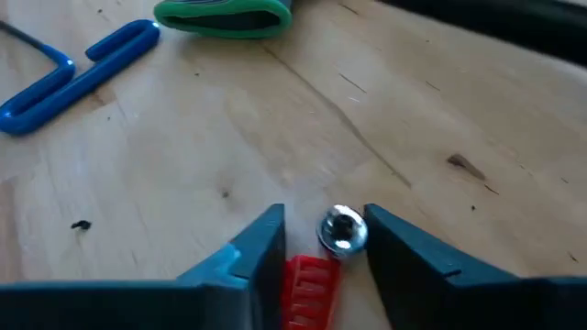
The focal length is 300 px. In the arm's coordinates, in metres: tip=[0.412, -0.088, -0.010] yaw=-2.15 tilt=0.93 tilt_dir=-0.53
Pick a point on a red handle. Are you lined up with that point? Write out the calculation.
Red handle: pixel (310, 280)
Where the gripper would land if it went straight down: (327, 216)
Gap right in the image ≈ -0.007 m
Gap up in the image ≈ -0.022 m
Image right, in the arm's axes = (cos(yaw), sin(yaw)) = (cos(-2.15), sin(-2.15)) = (-0.547, -0.837)
Image up, in the arm's axes = (-sin(yaw), cos(yaw)) = (0.837, -0.547)
Move = gap right × image right + gap up × image up = -0.007 × (-0.547, -0.837) + (-0.022) × (0.837, -0.547) = (-0.015, 0.018) m
New position = tip + move = (0.412, -0.088) + (-0.015, 0.018) = (0.397, -0.070) m
Length of the move = √((-0.015)² + 0.018²) = 0.023 m
Lined up (within 0.02 m)? 0.023 ≥ 0.02, so no
